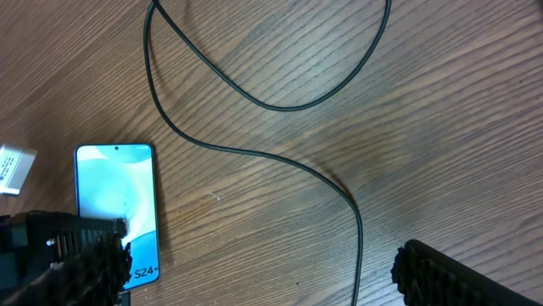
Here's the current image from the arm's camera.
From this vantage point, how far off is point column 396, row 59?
It's 257 millimeters away.
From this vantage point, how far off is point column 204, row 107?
It's 306 millimeters away.
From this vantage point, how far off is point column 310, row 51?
It's 273 millimeters away.
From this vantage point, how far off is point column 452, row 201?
It's 264 millimeters away.
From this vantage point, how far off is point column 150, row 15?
It's 304 millimeters away.
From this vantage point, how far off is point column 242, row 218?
It's 316 millimeters away.
